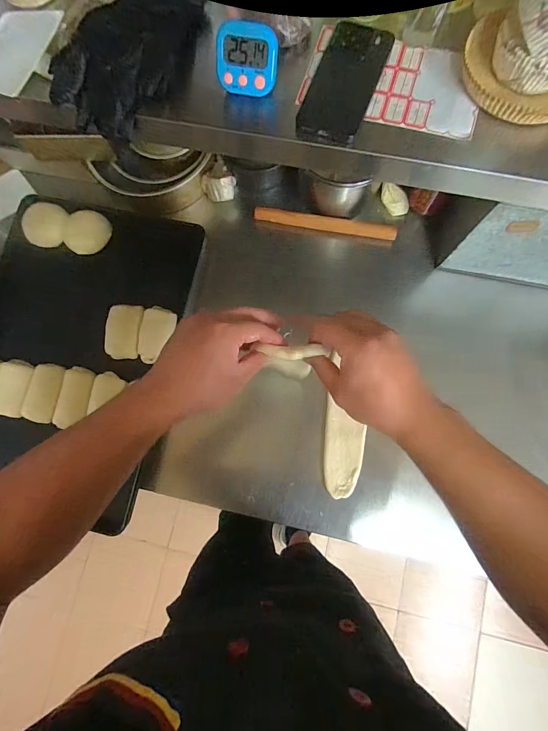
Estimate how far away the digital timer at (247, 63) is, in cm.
39.8
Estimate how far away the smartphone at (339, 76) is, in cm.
41.7
